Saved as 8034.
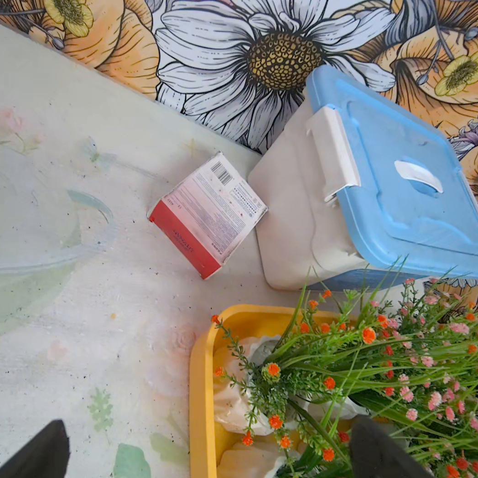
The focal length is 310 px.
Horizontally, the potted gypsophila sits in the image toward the right.
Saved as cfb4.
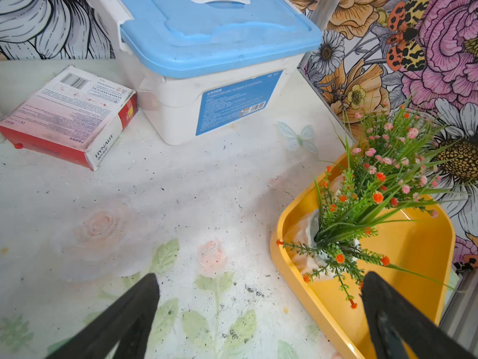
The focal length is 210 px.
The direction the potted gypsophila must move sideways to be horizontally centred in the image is left.
